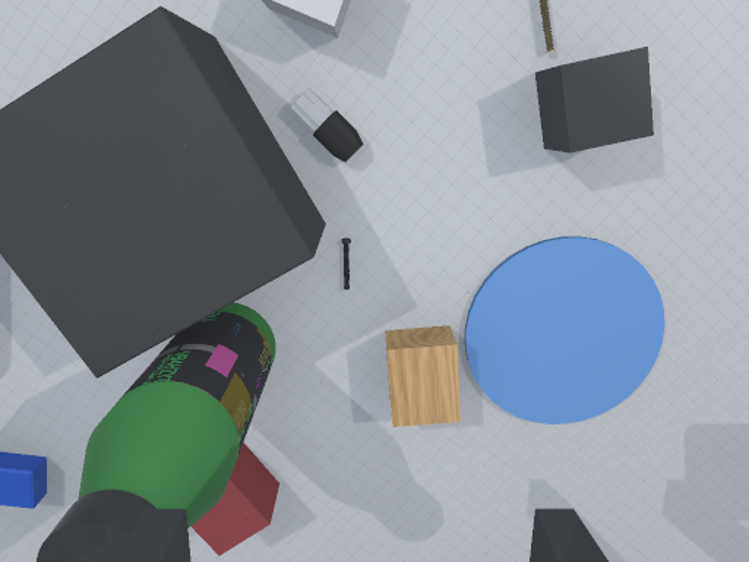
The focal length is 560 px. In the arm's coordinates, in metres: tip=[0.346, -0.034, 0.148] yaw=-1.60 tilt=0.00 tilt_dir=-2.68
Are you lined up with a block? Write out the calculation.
Block: pixel (423, 376)
Where the gripper would land: (362, 276)
Error right in the image ≈ 0.029 m
Error up in the image ≈ -0.043 m
Image right, in the arm's axes = (cos(yaw), sin(yaw)) = (cos(-1.60), sin(-1.60)) = (-0.029, -1.000)
Image up, in the arm's axes = (-sin(yaw), cos(yaw)) = (1.000, -0.029)
Move = error right × image right + error up × image up = 0.029 × (-0.029, -1.000) + (-0.043) × (1.000, -0.029) = (-0.044, -0.028) m
Goal = tip + move = (0.346, -0.034) + (-0.044, -0.028) = (0.302, -0.062) m
Distance to move = √((-0.044)² + (-0.028)²) = 0.052 m
Lined up (within 0.02 m)? 0.052 ≥ 0.02, so no
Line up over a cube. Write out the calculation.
Cube: pixel (240, 505)
Where the gripper would land: (362, 276)
Error right in the image ≈ -0.060 m
Error up in the image ≈ -0.109 m
Image right, in the arm's axes = (cos(yaw), sin(yaw)) = (cos(-1.60), sin(-1.60)) = (-0.029, -1.000)
Image up, in the arm's axes = (-sin(yaw), cos(yaw)) = (1.000, -0.029)
Move = error right × image right + error up × image up = -0.060 × (-0.029, -1.000) + (-0.109) × (1.000, -0.029) = (-0.107, 0.063) m
Goal = tip + move = (0.346, -0.034) + (-0.107, 0.063) = (0.239, 0.029) m
Distance to move = √((-0.107)² + 0.063²) = 0.124 m
Lined up before the move (within 0.02 m)? 0.124 ≥ 0.02, so no
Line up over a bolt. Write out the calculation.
Bolt: pixel (345, 262)
Where the gripper would land: (362, 276)
Error right in the image ≈ -0.008 m
Error up in the image ≈ 0.008 m
Image right, in the arm's axes = (cos(yaw), sin(yaw)) = (cos(-1.60), sin(-1.60)) = (-0.029, -1.000)
Image up, in the arm's axes = (-sin(yaw), cos(yaw)) = (1.000, -0.029)
Move = error right × image right + error up × image up = -0.008 × (-0.029, -1.000) + 0.008 × (1.000, -0.029) = (0.008, 0.008) m
Goal = tip + move = (0.346, -0.034) + (0.008, 0.008) = (0.354, -0.026) m
Distance to move = √(0.008² + 0.008²) = 0.011 m
Lined up before the move (within 0.02 m)? 0.011 < 0.02, so yes
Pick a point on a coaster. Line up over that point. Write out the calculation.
Coaster: pixel (563, 330)
Where the gripper would land: (362, 276)
Error right in the image ≈ 0.104 m
Error up in the image ≈ -0.027 m
Image right, in the arm's axes = (cos(yaw), sin(yaw)) = (cos(-1.60), sin(-1.60)) = (-0.029, -1.000)
Image up, in the arm's axes = (-sin(yaw), cos(yaw)) = (1.000, -0.029)
Move = error right × image right + error up × image up = 0.104 × (-0.029, -1.000) + (-0.027) × (1.000, -0.029) = (-0.030, -0.103) m
Goal = tip + move = (0.346, -0.034) + (-0.030, -0.103) = (0.316, -0.137) m
Distance to move = √((-0.030)² + (-0.103)²) = 0.107 m
Lined up before the move (within 0.02 m)? 0.107 ≥ 0.02, so no
